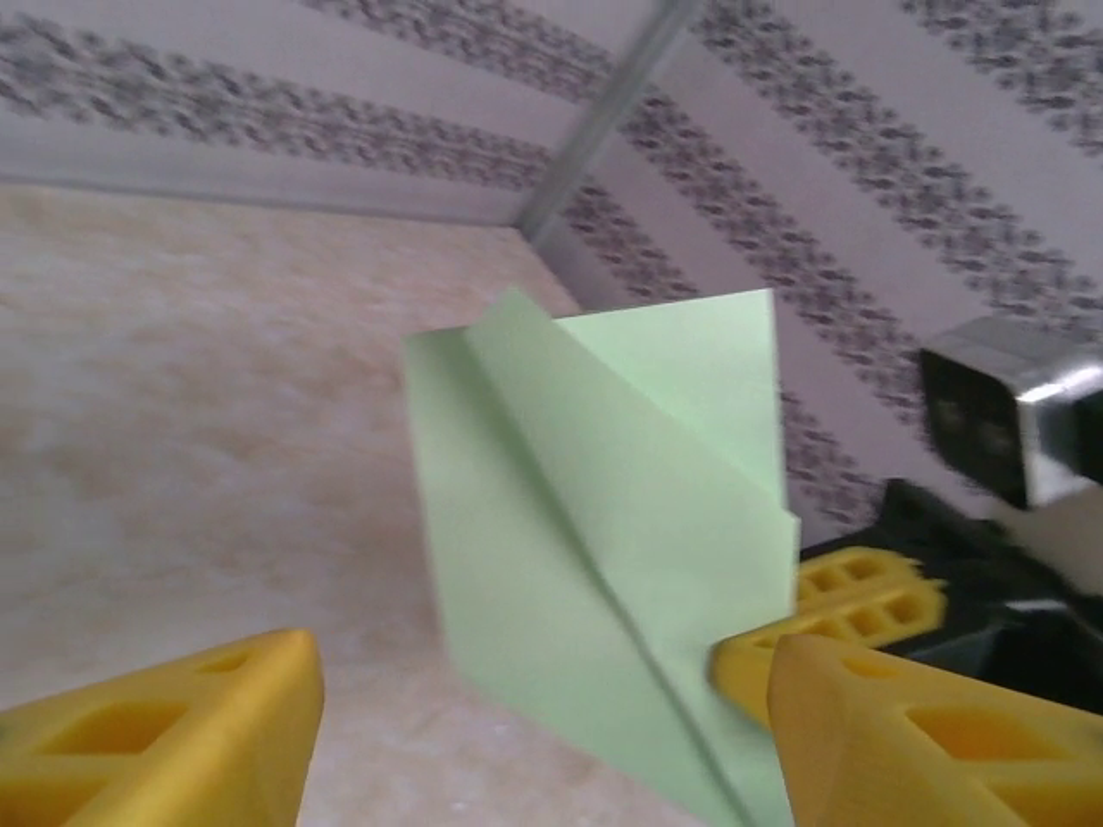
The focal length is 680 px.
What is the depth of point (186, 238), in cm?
53.5
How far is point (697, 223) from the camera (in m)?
0.808
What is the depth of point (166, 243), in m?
0.519
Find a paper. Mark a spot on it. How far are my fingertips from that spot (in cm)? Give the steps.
Where the fingertips would meet: at (545, 666), depth: about 9.4 cm
Paper: at (610, 526), depth: about 17.2 cm
Ahead = object depth - fingertip depth = 17.2 - 9.4 = 7.8 cm
Right of the fingertips: about 1.7 cm
Down from the fingertips: about -0.7 cm
Distance = sqrt(ahead^2 + right^2 + down^2) = sqrt(7.8^2 + 1.7^2 + (-0.7)^2) = 8.0 cm
